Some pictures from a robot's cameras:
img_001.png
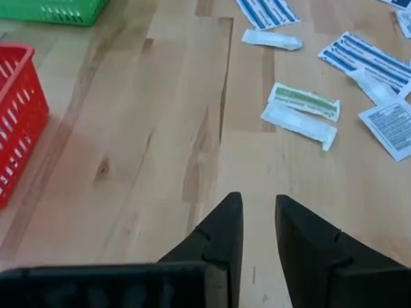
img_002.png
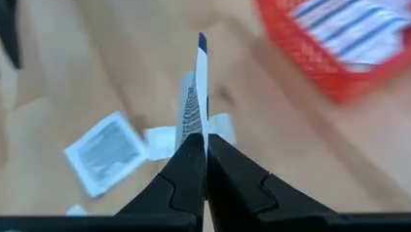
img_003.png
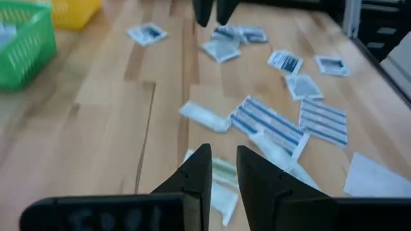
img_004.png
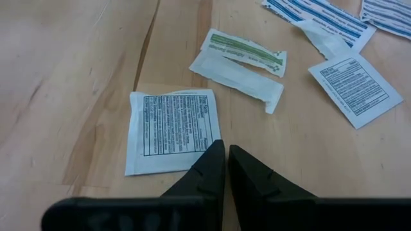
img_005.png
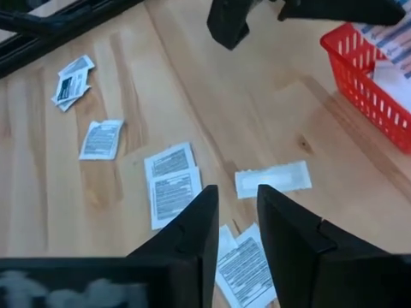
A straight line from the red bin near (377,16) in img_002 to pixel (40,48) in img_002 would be 11.5 inches long.
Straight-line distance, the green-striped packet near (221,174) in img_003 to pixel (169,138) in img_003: 2.6 inches.
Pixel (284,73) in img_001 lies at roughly 10.5 inches from the camera.
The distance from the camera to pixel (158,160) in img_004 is 3.5 inches.
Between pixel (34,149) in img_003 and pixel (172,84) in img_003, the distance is 6.2 inches.
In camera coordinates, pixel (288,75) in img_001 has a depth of 10.4 inches.
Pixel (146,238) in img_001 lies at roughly 7.5 inches from the camera.
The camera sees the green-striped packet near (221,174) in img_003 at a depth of 7.9 inches.
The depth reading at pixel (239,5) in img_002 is 11.0 inches.
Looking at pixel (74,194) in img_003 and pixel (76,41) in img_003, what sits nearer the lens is pixel (74,194) in img_003.
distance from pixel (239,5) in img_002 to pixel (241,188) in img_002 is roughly 9.3 inches
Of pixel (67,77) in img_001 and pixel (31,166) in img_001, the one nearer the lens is pixel (31,166) in img_001.
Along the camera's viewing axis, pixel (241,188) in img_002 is 2.9 inches out.
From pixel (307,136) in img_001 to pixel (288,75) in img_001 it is 2.7 inches.
